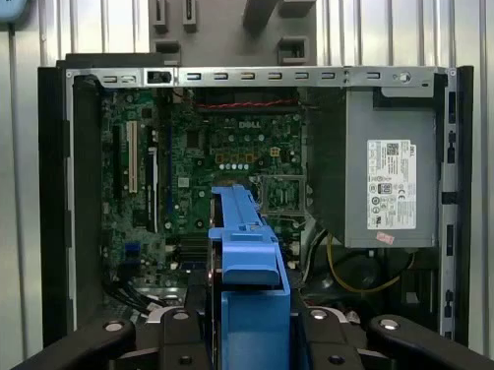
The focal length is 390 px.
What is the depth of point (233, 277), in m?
0.124
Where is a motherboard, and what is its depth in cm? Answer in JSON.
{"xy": [172, 147], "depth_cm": 47.5}
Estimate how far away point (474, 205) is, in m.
0.498
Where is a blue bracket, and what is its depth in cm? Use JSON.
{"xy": [255, 294], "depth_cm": 12.3}
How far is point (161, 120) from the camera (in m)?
0.427
